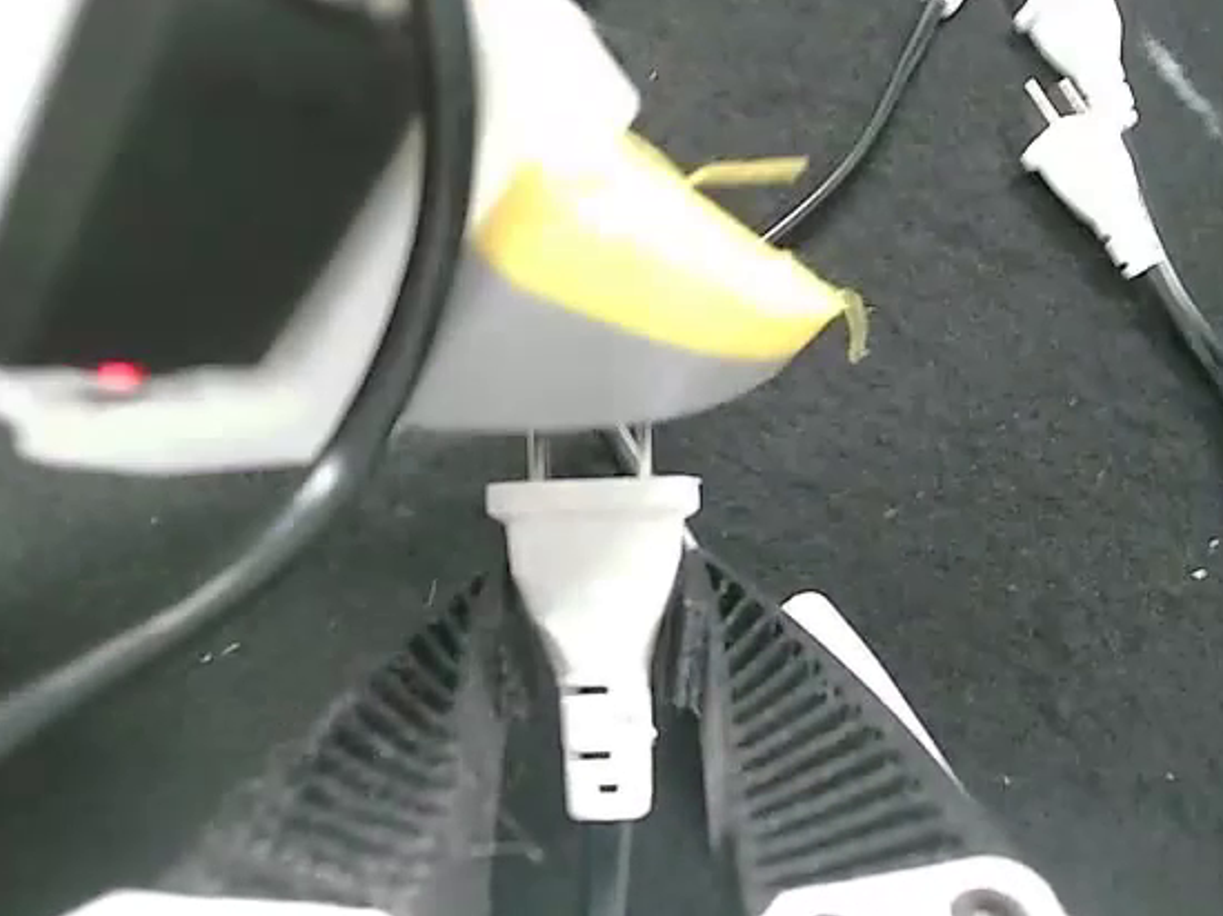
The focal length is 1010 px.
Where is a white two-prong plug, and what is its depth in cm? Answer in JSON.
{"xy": [590, 648], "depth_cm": 11.8}
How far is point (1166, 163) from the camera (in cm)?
25.5
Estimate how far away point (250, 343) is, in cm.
7.2
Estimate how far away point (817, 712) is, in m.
0.098
